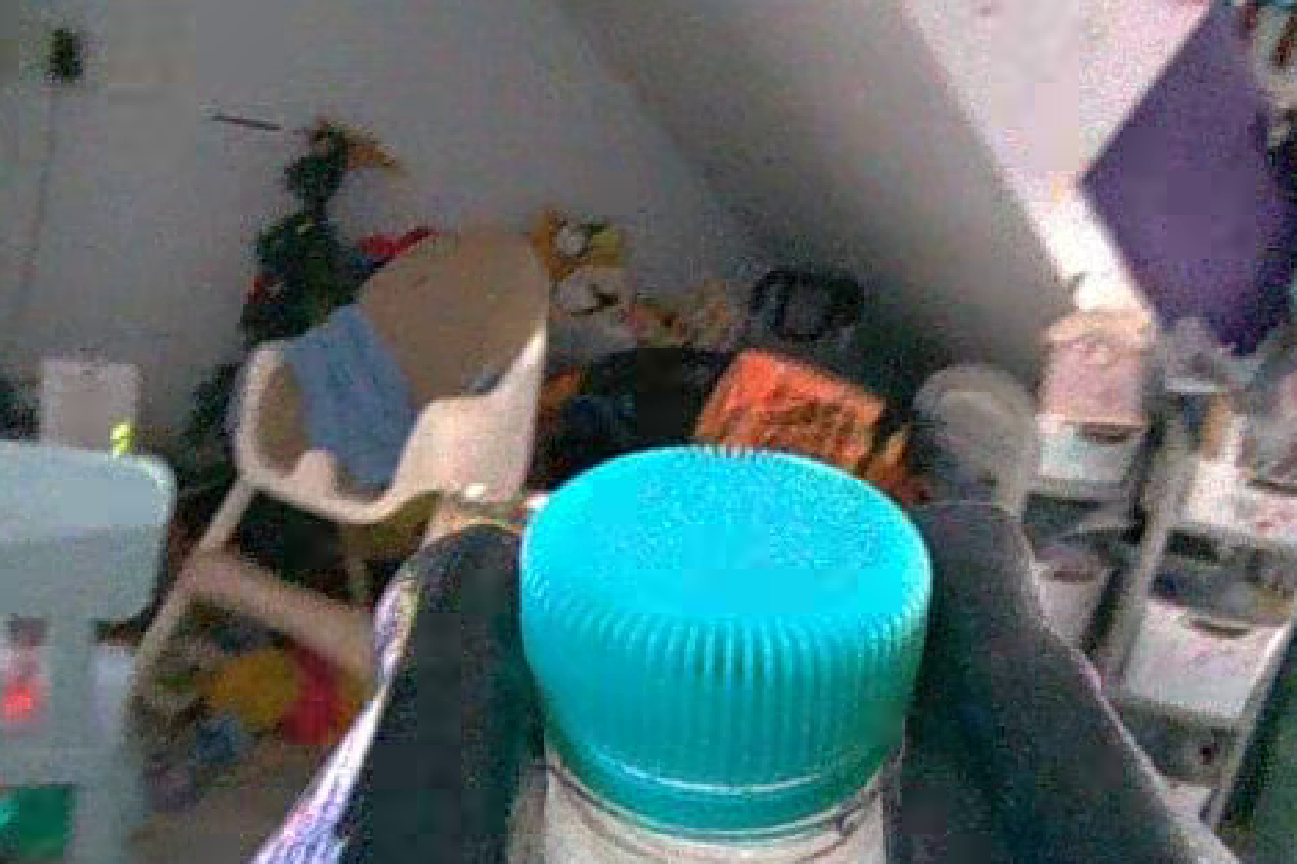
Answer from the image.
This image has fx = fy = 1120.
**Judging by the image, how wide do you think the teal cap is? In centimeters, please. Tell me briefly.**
2.8 centimetres or so.

